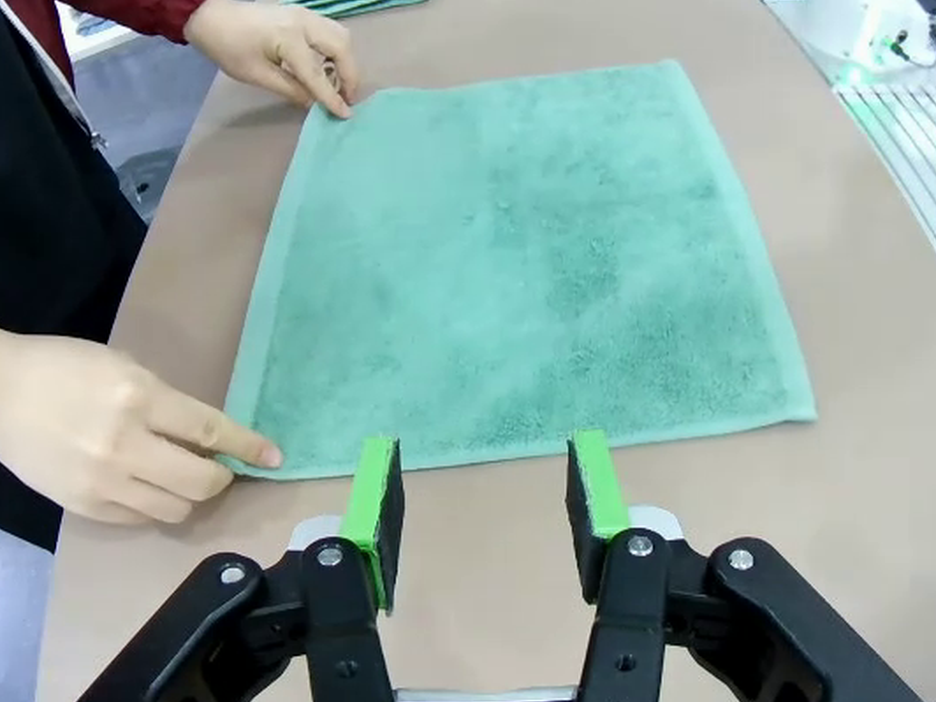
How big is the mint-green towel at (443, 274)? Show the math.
Physical span ≈ 34.5 cm
Edges: (251, 294), (762, 243)
Span in pixels = √((762 − 251)² + (294 − 243)²) = 514 px
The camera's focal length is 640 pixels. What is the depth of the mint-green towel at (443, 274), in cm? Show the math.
Depth = focal length × physical span / span in pixels = 640 × 34.5 / 514 = 43.0 cm
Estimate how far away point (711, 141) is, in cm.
45.7
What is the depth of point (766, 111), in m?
0.475
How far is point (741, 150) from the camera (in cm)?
44.8
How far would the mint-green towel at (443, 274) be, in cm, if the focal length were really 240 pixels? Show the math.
Depth = focal length × physical span / span in pixels = 240 × 34.5 / 514 = 16.1 cm
